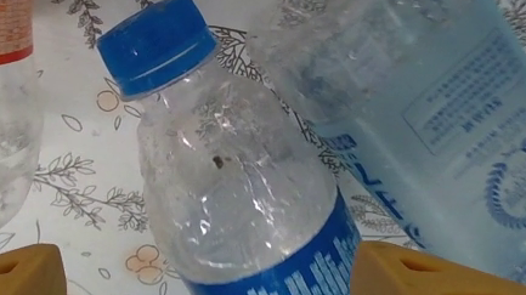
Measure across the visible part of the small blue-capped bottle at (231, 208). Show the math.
Actual span ~ 5.0 cm
Opposite edges: (163, 251), (316, 156)
Apparent span = sqrt((316 - 163)**2 + (251 - 156)**2) = 180 px
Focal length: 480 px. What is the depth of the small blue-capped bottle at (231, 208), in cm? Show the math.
Depth = focal length * actual span / apparent span = 480 * 5.0 / 180 = 13.3 cm
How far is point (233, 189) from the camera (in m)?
0.12
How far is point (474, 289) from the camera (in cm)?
7.1
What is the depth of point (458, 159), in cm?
12.8
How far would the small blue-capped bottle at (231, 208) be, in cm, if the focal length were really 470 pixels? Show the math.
Depth = focal length * actual span / apparent span = 470 * 5.0 / 180 = 13.1 cm
